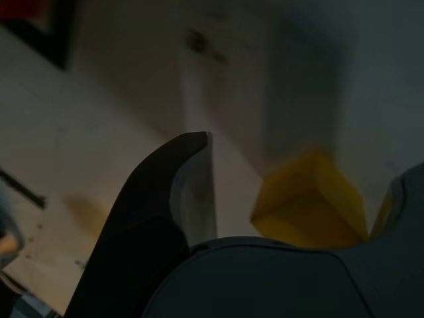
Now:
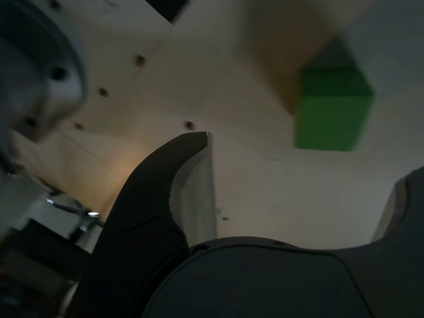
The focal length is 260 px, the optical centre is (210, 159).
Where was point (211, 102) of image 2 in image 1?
[79, 251]
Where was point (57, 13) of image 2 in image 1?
out of view
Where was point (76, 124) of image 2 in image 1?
[25, 256]
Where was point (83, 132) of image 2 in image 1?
[30, 261]
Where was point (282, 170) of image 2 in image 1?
hidden
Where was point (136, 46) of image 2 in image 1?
[33, 220]
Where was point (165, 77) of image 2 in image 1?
[52, 235]
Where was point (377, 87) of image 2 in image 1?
hidden
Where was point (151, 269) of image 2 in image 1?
on the gripper
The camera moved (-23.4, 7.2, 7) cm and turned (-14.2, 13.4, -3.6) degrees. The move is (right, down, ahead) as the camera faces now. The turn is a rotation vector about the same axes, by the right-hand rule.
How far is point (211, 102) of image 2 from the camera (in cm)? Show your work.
Match in image 1: (79, 251)
Lens distortion: small
With the camera's turn undone = (79, 251) rotated by (14.2, -13.4, 3.6) degrees = (-3, 181)
Shift in x = -3 − 211 = -214 px
Pixels from centre = -3 − 210 = -213 px
Depth = (focal length × move right − pixels from centre × move ahead) ÷ shift = (260 × (-23.4) − (-213) × 7) ÷ (-214) = (-6084 − (-1491)) ÷ (-214) = -4593 ÷ (-214) = 21.5 cm
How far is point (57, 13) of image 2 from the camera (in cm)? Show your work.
Match in image 1: out of view, so can't triangulate
Depth by eye ≈ 19.1 cm
